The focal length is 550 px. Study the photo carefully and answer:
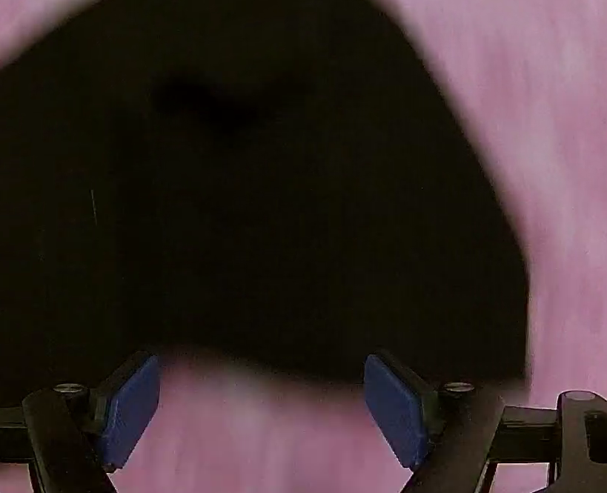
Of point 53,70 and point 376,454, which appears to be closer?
point 376,454

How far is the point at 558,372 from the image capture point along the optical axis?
24.2cm

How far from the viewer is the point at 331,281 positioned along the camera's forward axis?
0.871 feet

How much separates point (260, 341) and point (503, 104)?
0.20m

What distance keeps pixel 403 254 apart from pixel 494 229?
5.1 centimetres

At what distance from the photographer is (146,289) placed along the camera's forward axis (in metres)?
0.28

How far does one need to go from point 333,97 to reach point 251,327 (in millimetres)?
144

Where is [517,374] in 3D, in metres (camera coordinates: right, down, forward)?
(0.103, 0.061, 0.243)

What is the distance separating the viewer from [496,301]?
0.844 ft

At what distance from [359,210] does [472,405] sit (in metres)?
0.20

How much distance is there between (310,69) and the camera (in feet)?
1.07

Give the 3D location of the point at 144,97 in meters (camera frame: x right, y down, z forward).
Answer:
(-0.103, -0.097, 0.335)

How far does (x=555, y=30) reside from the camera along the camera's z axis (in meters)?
0.34

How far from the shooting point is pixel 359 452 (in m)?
0.24

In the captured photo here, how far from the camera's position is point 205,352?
26.2 centimetres

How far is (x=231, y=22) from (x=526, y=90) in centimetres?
20.3

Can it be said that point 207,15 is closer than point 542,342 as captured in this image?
No

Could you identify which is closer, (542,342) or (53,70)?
(542,342)

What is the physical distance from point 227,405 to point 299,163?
0.13m

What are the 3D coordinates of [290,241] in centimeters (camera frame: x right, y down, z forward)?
(-0.6, -0.3, 27.6)

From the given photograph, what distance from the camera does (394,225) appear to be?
0.905 ft
